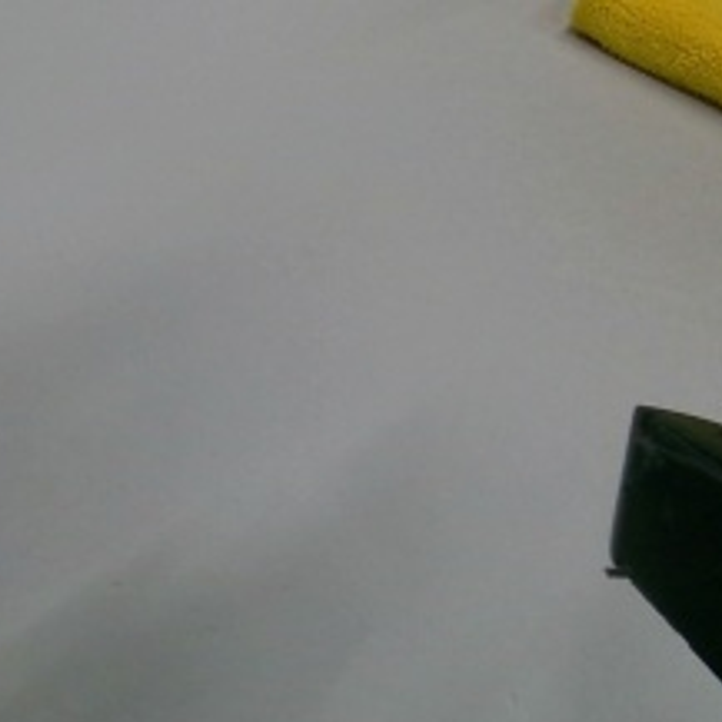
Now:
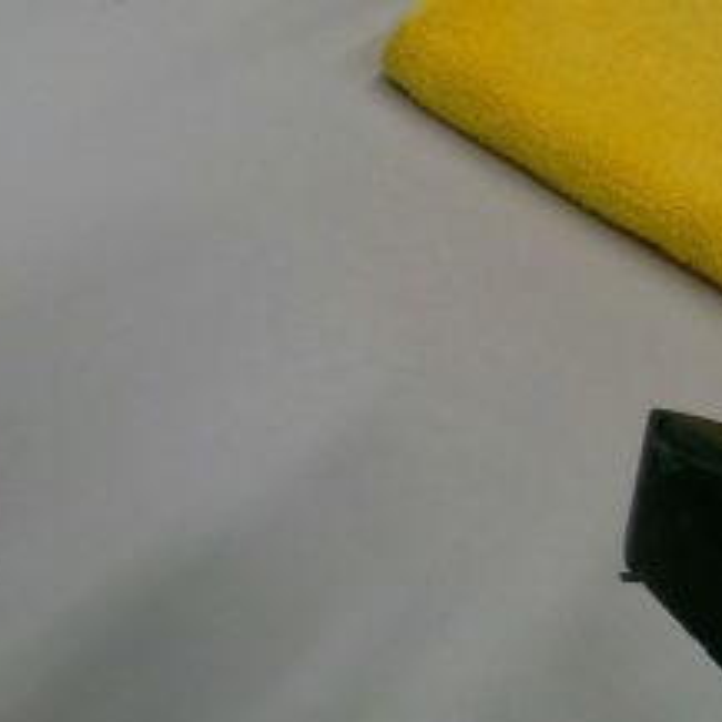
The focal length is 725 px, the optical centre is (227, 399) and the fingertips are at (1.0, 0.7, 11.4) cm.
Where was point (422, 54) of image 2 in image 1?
[615, 6]
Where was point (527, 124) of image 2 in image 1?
[721, 62]
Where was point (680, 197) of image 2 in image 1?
out of view
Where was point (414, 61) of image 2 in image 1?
[607, 13]
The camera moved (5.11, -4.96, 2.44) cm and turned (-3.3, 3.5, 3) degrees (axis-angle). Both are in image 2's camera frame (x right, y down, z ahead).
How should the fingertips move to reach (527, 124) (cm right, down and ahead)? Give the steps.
Match in image 1: (721, 62)
Lens distortion: small
With the camera's turn undone = (721, 62) rotated by (3.3, -3.5, -3) degrees = (653, 0)
Shift in x = 653 - 527 = 126 px
Pixels from centre = 653 - 227 = 426 px
Depth = (focal length · move right - pixels from centre · move ahead) / shift = (725 · 5.11 - 426 · 2.44) / 126 = (3704.75 - 1039.44) / 126 = 2665.31 / 126 = 21.2 cm
Right of the camera = (x - centre x) · depth / focal length = (527 - 227) · 21.2 / 725 = 8.8 cm
Down from the camera = (y - centre y) · depth / focal length = (124 - 399) · 21.2 / 725 = -8.0 cm
From the fingertips = (right, down, depth) - fingertips = (8.8, -8.0, 21.2) - (1.0, 0.7, 11.4) = (7.8, -8.7, 9.8) cm
Between the fingers? no
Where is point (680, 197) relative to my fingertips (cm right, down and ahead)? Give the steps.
Match in image 1: out of view, so can't triangulate
Depth ≈ 18.8 cm
Right of the camera ≈ 11.9 cm
Down from the camera ≈ -5.3 cm
From the fingertips = (right, down, depth) - fingertips = (11.9, -5.3, 18.8) - (1.0, 0.7, 11.4) = (10.9, -6.0, 7.4) cm
Between the fingers? no
